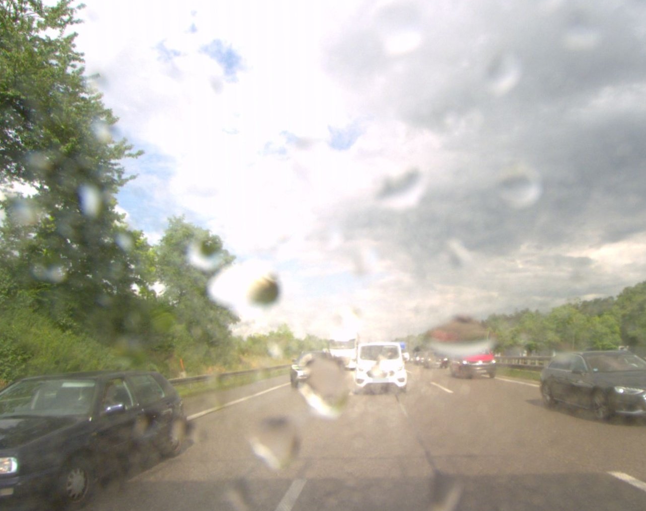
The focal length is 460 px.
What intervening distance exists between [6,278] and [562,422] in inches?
848

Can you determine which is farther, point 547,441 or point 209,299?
point 209,299

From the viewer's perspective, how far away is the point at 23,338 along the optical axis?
18.5 metres

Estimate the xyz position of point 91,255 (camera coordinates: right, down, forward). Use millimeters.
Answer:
(-11670, 299, 25390)

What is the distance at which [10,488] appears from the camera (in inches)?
157

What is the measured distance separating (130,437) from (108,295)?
83.1ft

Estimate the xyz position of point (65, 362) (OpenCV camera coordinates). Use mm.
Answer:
(-9453, 4067, 17562)

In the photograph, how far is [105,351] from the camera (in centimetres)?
2268

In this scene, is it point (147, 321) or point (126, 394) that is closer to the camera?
point (126, 394)

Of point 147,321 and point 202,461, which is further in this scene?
point 147,321

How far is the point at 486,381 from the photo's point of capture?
842 inches

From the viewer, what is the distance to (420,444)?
7.38 m

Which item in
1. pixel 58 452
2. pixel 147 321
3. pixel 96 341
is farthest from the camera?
pixel 147 321

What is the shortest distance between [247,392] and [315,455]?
47.7ft

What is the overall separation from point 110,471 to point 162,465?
63.7 inches

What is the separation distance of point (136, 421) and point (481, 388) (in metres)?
15.8

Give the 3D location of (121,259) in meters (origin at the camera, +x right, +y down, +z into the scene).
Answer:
(-10.65, 0.49, 26.42)

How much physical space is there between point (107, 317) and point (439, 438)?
2439cm

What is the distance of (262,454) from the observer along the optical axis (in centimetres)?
734

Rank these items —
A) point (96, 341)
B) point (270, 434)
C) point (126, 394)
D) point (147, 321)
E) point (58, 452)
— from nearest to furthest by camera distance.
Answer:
point (58, 452)
point (126, 394)
point (270, 434)
point (96, 341)
point (147, 321)

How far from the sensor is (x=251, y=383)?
94.5 feet

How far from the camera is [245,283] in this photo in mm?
42116

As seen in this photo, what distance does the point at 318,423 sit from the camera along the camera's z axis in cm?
1049
